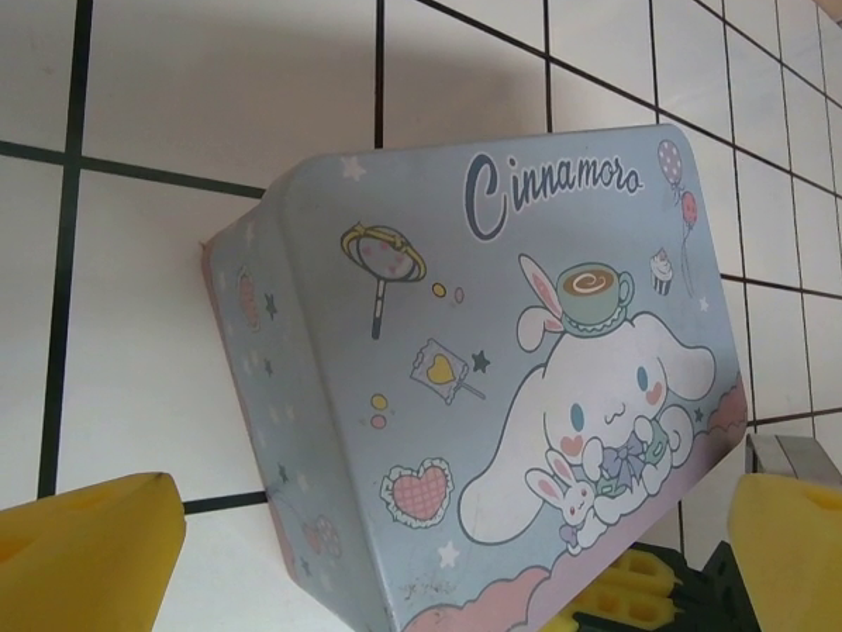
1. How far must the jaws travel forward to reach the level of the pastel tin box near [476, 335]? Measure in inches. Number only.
2.1
